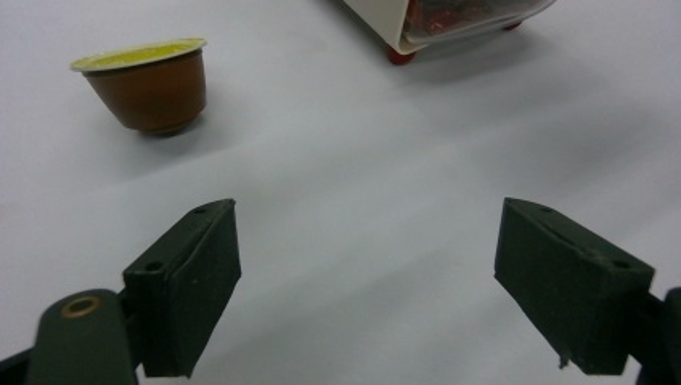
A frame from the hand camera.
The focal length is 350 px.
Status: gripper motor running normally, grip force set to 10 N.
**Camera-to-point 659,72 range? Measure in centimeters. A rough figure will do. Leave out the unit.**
22

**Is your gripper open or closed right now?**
My gripper is open.

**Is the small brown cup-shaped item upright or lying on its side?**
Upright

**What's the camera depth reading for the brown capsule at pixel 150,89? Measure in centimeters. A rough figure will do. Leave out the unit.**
14

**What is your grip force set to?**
My grip force is set to 10 N.

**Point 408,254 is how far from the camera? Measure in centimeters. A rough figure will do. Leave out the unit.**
14

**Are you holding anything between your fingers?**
No, nothing.

